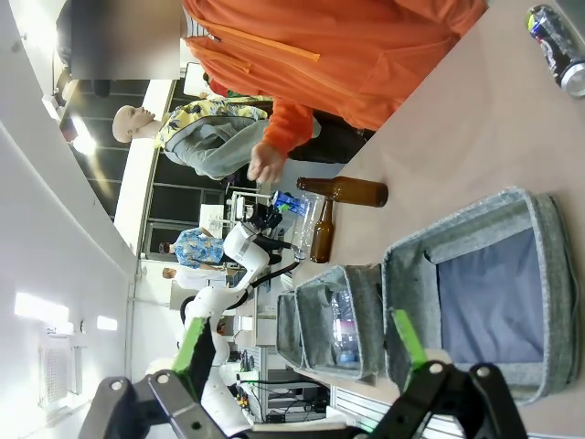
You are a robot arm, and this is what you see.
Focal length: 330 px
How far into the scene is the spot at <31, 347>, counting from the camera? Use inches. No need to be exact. roughly 75 inches
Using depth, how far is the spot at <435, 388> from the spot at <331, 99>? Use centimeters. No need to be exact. roughly 69 centimeters
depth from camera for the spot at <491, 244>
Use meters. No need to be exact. roughly 0.38 meters
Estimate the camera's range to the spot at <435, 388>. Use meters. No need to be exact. roughly 0.09 meters
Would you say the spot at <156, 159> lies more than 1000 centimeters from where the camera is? no
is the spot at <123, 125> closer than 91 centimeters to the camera no
